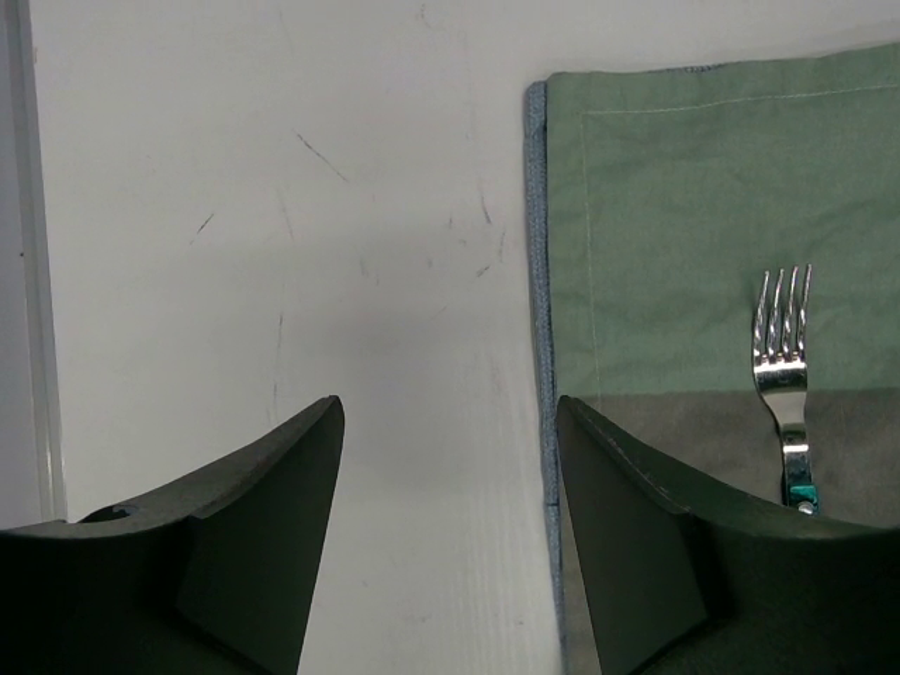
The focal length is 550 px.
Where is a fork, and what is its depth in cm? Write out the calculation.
Location: (779, 326)
Endpoints: (759, 391), (807, 389)
Span in the image = sqrt((807 - 759)**2 + (391 - 389)**2) = 48 px
True span ~ 2.1 cm
Depth = focal length * true span / span in the image = 550 * 2.1 / 48 = 24.1 cm
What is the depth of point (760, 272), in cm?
26.0
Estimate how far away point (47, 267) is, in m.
0.33
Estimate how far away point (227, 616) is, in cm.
7.5
